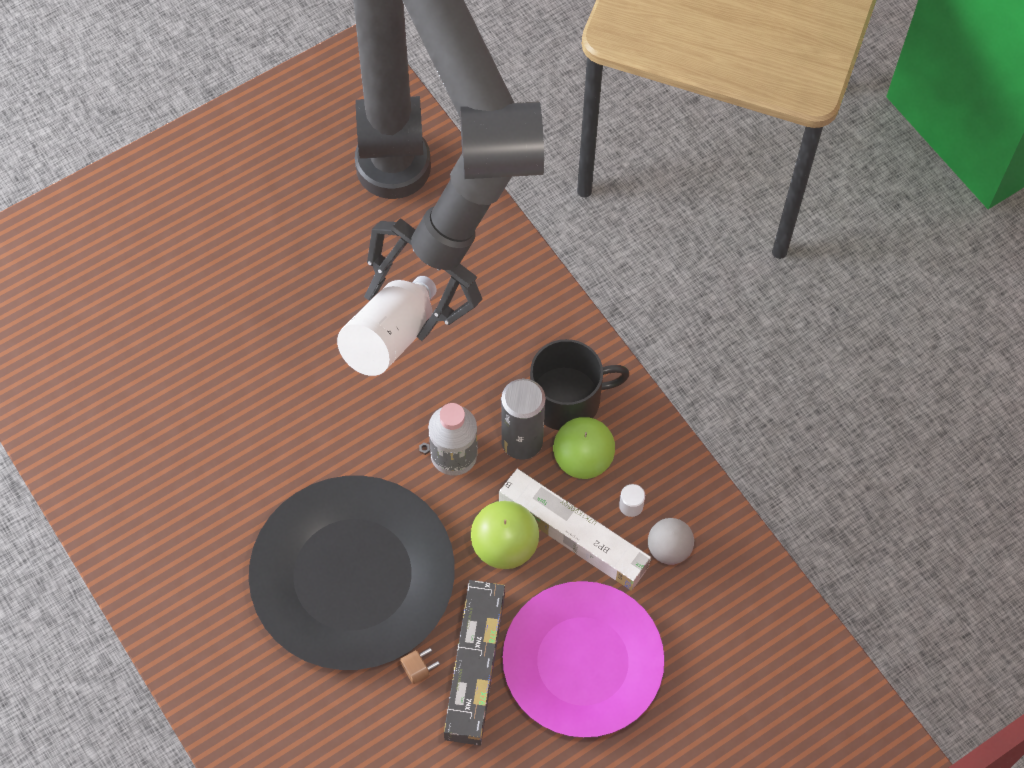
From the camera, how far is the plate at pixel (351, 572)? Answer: Around 2.28 m.
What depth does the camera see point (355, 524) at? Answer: It's roughly 2.30 m from the lens.
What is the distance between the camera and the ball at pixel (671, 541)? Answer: The ball at pixel (671, 541) sits about 2.24 m away.
